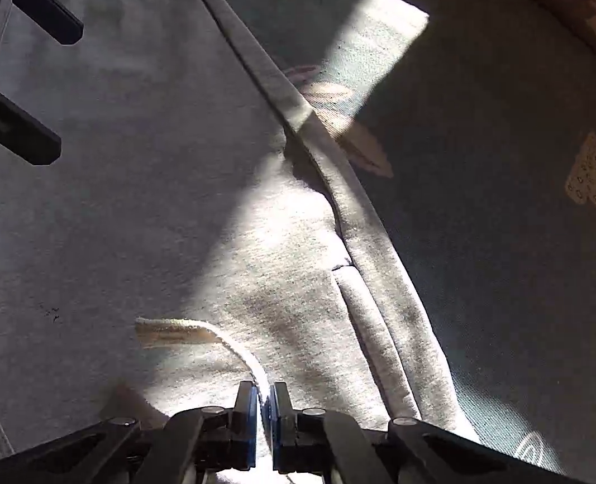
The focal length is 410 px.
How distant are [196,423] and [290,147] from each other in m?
0.190

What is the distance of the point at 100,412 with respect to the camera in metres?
0.167

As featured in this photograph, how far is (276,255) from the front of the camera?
0.214 m

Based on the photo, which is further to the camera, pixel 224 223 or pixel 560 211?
pixel 560 211

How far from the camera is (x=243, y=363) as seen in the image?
0.190 m

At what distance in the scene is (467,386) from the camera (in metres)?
0.215

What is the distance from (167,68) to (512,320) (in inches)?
11.37

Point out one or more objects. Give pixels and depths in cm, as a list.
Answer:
- white drawstring (188, 330): 19.3 cm

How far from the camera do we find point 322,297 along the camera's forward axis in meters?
0.206

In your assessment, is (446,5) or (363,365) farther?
(446,5)

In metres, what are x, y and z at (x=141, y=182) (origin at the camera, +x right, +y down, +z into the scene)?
(-0.088, -0.036, 0.224)

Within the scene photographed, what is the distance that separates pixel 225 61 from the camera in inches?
11.14

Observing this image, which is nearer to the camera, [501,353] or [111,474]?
[111,474]

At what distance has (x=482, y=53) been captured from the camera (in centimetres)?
37.1

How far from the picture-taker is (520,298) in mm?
249

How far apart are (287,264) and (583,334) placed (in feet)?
0.746

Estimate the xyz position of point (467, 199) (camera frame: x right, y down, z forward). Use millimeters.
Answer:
(118, -32, 272)

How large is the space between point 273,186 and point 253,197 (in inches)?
0.53
